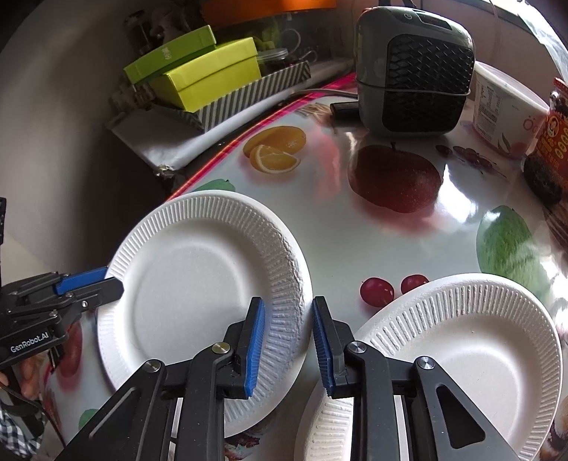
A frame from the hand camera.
estimated 3D distance, the spot at pixel <171, 377> to the spot at pixel <382, 90> (centimeters): 22.1
sensor-to-spot at pixel <228, 333> distance (centimeters): 8.6
the spot at pixel <171, 377> vs the spot at pixel <382, 90> farther: spot at pixel <382, 90>
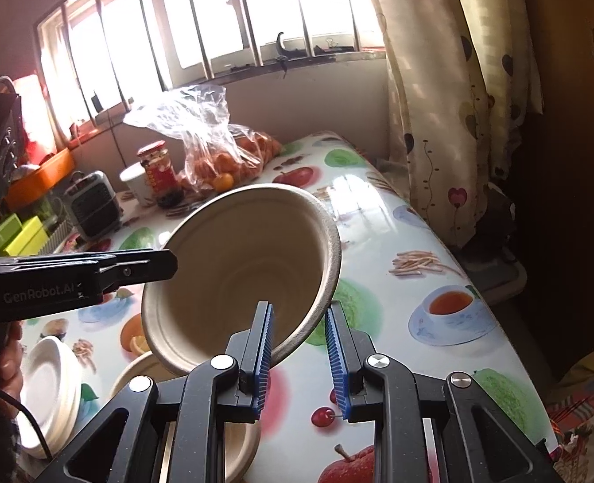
estimated 3D distance, the spot at pixel <420, 42> to the spot at pixel <244, 336> (centimeters): 55.5
sensor-to-spot at pixel <420, 42> distance (centimeters): 37.3
the spot at pixel <404, 98> vs the spot at pixel <219, 416> farther: spot at pixel <404, 98>
